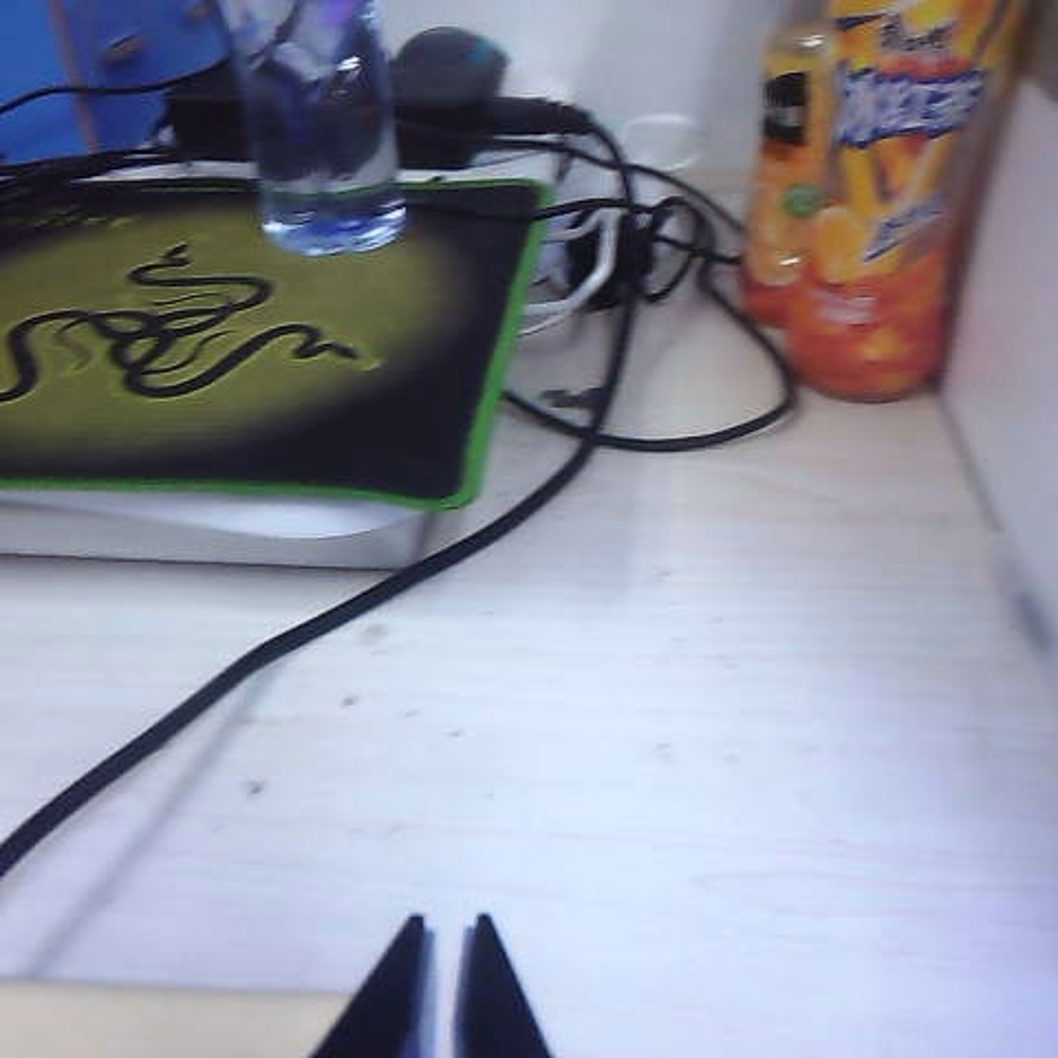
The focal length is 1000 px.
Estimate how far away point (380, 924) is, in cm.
24.5
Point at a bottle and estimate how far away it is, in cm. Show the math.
Pixel: (311, 60)
Edges: (248, 133), (392, 108)
Size in pixels = √((392 - 248)² + (133 - 108)²) = 146 px
Physical size ≈ 5.6 cm
Distance = focal length · physical size / size in pixels = 1000 · 5.6 / 146 = 38.4 cm
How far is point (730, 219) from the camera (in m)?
0.575
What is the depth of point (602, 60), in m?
0.619
